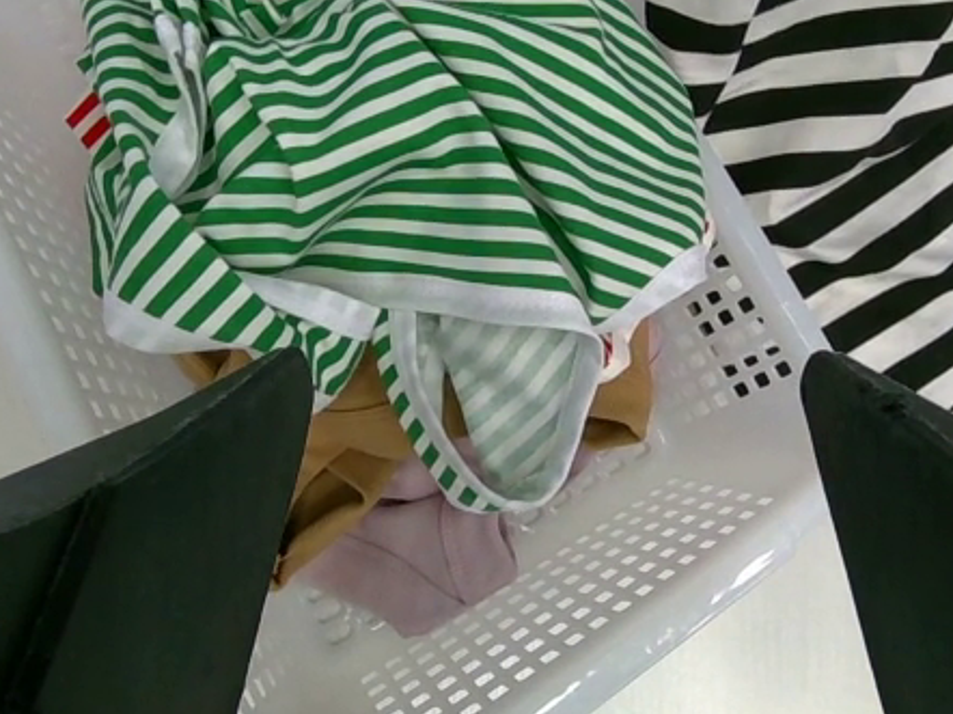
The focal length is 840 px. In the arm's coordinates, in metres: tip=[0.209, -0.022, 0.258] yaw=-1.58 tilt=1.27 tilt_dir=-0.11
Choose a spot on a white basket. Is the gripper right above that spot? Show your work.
White basket: pixel (673, 527)
Where the gripper would land: (407, 500)
Error right in the image ≈ 0.105 m
Error up in the image ≈ -0.008 m
Image right, in the arm's axes = (cos(yaw), sin(yaw)) = (cos(-1.58), sin(-1.58)) = (-0.009, -1.000)
Image up, in the arm's axes = (-sin(yaw), cos(yaw)) = (1.000, -0.009)
Move = error right · image right + error up · image up = 0.105 · (-0.009, -1.000) + (-0.008) · (1.000, -0.009) = (-0.009, -0.105) m
Target = tip + move = (0.209, -0.022) + (-0.009, -0.105) = (0.200, -0.127) m
Length of the move = √((-0.009)² + (-0.105)²) = 0.105 m
Lined up (within 0.02 m)? 0.105 ≥ 0.02, so no
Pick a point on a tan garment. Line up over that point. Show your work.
Tan garment: pixel (358, 441)
Where the gripper would land: (407, 500)
Error right in the image ≈ -0.024 m
Error up in the image ≈ 0.016 m
Image right, in the arm's axes = (cos(yaw), sin(yaw)) = (cos(-1.58), sin(-1.58)) = (-0.009, -1.000)
Image up, in the arm's axes = (-sin(yaw), cos(yaw)) = (1.000, -0.009)
Move = error right · image right + error up · image up = -0.024 · (-0.009, -1.000) + 0.016 · (1.000, -0.009) = (0.016, 0.024) m
Target = tip + move = (0.209, -0.022) + (0.016, 0.024) = (0.225, 0.002) m
Length of the move = √(0.016² + 0.024²) = 0.029 m
Lined up before moving (within 0.02 m)? 0.029 ≥ 0.02, so no
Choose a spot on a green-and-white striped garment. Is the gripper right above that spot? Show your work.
Green-and-white striped garment: pixel (402, 132)
Where the gripper would land: (407, 500)
Error right in the image ≈ -0.026 m
Error up in the image ≈ 0.095 m
Image right, in the arm's axes = (cos(yaw), sin(yaw)) = (cos(-1.58), sin(-1.58)) = (-0.009, -1.000)
Image up, in the arm's axes = (-sin(yaw), cos(yaw)) = (1.000, -0.009)
Move = error right · image right + error up · image up = -0.026 · (-0.009, -1.000) + 0.095 · (1.000, -0.009) = (0.095, 0.025) m
Target = tip + move = (0.209, -0.022) + (0.095, 0.025) = (0.304, 0.003) m
Length of the move = √(0.095² + 0.025²) = 0.098 m
Lined up (within 0.02 m)? 0.098 ≥ 0.02, so no
